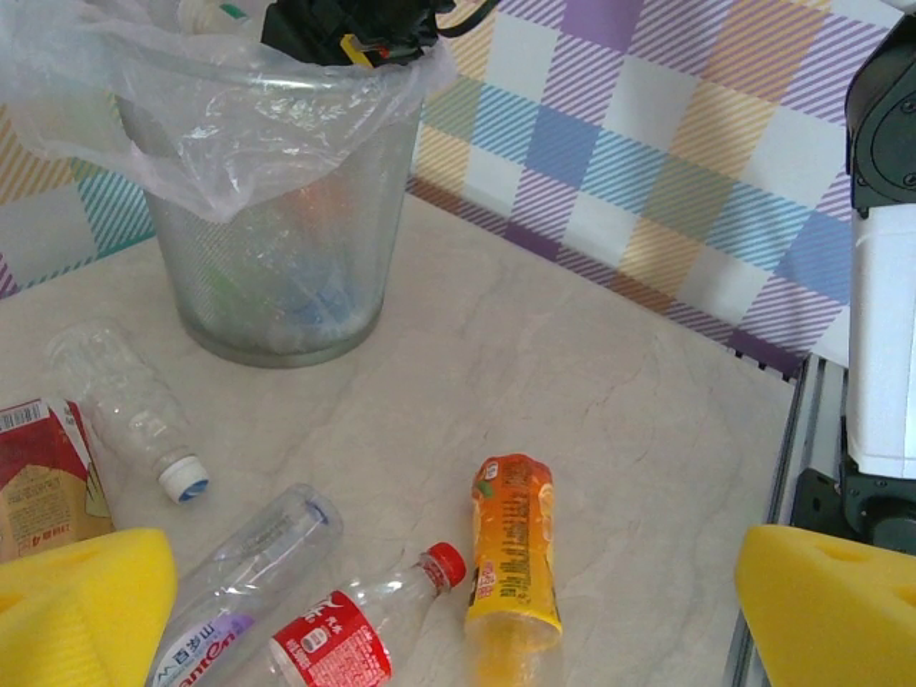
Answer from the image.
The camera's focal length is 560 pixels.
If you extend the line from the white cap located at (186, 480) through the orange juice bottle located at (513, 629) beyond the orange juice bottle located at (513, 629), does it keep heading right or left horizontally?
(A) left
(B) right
(B) right
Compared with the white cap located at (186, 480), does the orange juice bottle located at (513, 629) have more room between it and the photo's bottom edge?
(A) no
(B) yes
(A) no
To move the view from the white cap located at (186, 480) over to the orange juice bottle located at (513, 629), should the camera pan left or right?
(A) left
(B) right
(B) right
